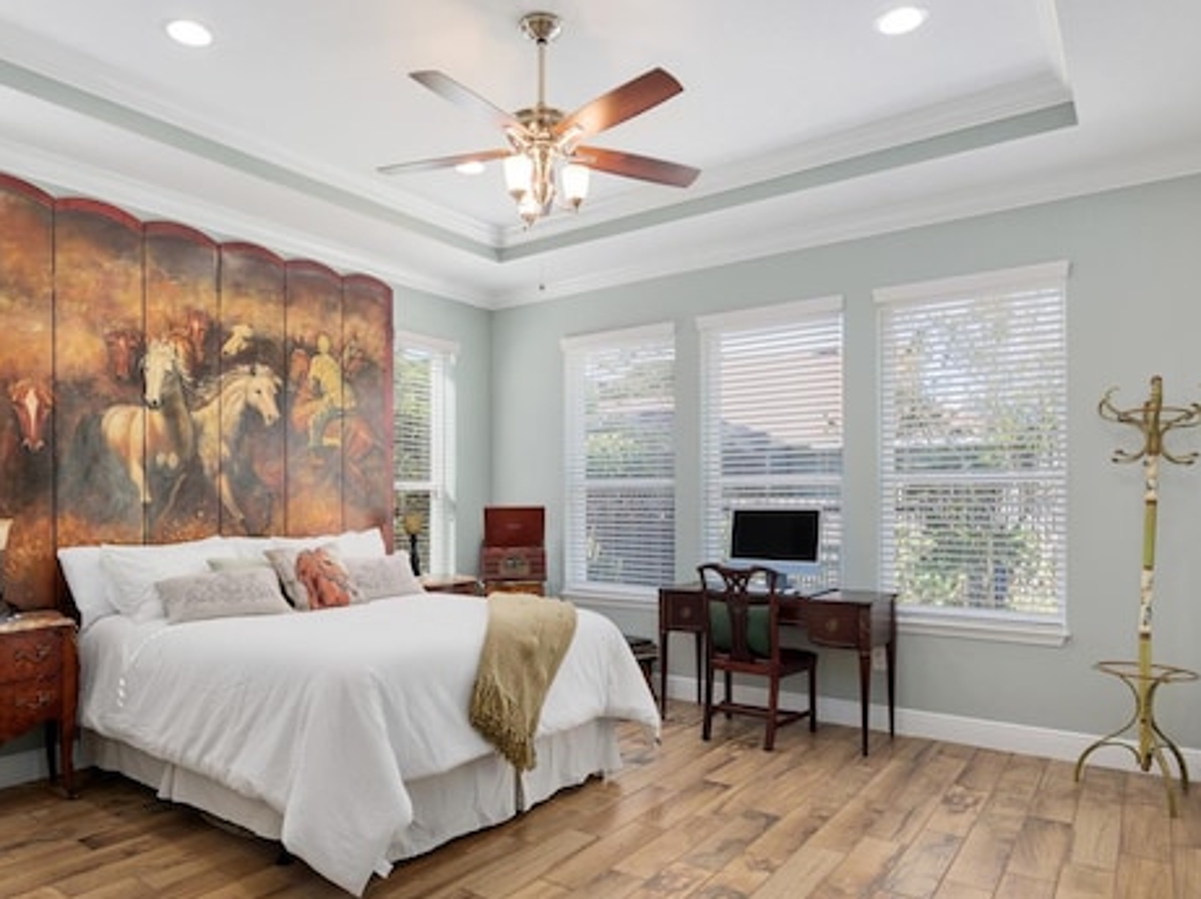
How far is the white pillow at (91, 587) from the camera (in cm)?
392.0
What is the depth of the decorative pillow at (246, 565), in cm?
416.4
